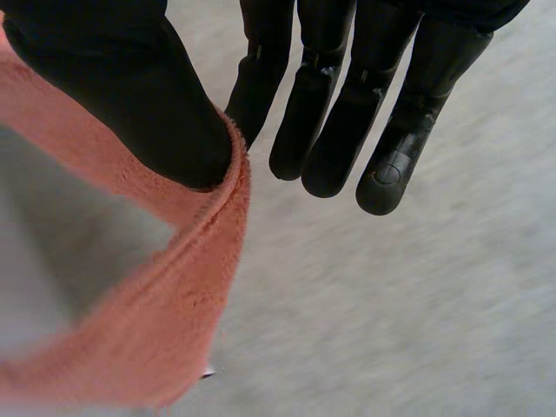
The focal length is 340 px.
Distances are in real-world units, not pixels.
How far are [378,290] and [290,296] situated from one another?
0.133 m

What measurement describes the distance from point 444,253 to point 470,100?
0.255m

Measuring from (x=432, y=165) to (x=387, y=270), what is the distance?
18.2 cm

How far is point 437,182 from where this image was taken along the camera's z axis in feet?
1.757

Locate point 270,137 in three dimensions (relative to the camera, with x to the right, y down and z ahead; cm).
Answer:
(-0.7, -11.5, 58.2)

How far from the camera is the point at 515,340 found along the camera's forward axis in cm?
48.2

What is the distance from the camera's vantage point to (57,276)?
1.879ft

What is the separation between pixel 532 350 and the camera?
1.569 feet

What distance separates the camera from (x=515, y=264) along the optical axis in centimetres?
50.2

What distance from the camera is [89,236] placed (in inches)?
23.06

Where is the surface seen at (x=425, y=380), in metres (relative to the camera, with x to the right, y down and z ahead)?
(0.215, 0.250, 0.486)

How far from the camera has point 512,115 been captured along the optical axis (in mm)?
542

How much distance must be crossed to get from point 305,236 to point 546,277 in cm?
35.6

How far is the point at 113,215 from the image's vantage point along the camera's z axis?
588mm

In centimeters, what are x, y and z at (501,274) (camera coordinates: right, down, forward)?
(33.5, 10.2, 50.1)

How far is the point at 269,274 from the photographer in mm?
538

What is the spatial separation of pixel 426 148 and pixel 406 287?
0.733 ft

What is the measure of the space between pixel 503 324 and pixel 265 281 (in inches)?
13.83
